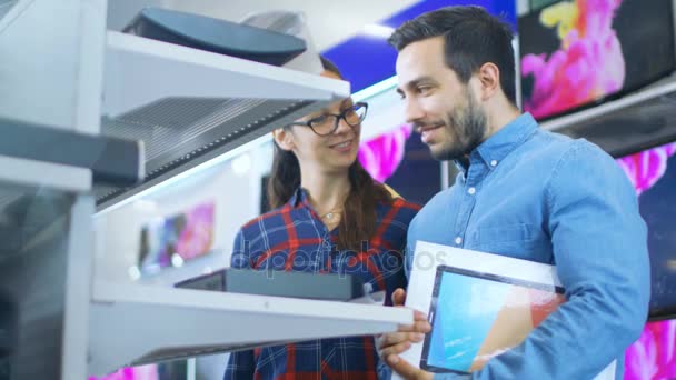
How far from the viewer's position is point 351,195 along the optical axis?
210 centimetres

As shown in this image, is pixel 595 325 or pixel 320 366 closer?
pixel 595 325

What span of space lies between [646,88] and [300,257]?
0.95m

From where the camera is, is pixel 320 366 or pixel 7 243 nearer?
pixel 7 243

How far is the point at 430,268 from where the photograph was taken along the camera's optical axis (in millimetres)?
1256

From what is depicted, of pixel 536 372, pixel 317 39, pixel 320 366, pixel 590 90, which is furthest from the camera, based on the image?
pixel 317 39

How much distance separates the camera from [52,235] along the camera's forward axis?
959 mm

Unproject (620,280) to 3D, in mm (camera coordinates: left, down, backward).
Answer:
(-423, 136, -1292)

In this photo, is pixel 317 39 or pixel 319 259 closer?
pixel 319 259

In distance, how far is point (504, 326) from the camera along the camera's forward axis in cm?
128

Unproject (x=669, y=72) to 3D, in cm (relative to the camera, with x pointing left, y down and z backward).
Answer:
(-80, -28, -209)

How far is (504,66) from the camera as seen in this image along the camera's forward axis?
1860 millimetres

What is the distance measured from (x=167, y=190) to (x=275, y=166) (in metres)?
3.64

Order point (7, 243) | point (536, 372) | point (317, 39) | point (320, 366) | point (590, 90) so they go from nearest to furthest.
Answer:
point (7, 243) → point (536, 372) → point (320, 366) → point (590, 90) → point (317, 39)

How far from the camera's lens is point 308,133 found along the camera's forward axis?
7.16 ft

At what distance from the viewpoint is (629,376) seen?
2.09 m

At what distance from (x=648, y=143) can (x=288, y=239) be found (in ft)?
3.05

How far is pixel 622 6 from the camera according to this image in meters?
2.27

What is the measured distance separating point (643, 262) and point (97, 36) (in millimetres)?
874

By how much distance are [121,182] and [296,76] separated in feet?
1.16

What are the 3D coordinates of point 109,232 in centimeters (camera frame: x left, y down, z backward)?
(168, 32, -636)

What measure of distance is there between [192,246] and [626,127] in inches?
144

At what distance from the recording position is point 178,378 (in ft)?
7.90
